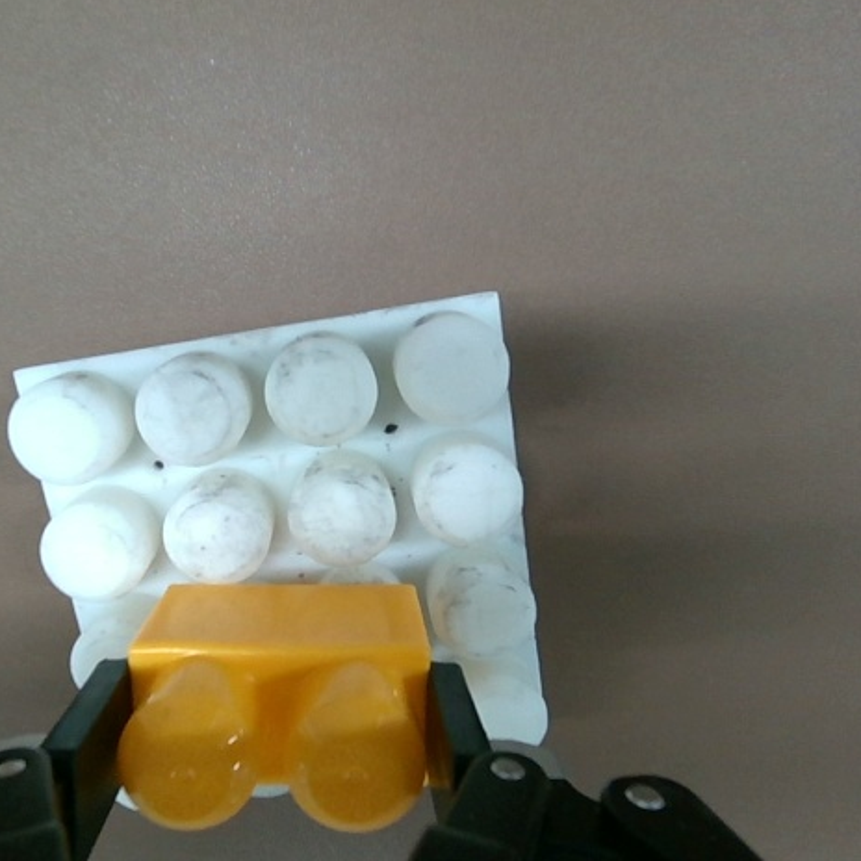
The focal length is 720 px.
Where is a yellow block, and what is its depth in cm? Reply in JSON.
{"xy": [292, 685], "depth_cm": 14.4}
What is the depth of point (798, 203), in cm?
18.5
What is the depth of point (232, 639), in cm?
14.8
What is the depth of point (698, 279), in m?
0.190
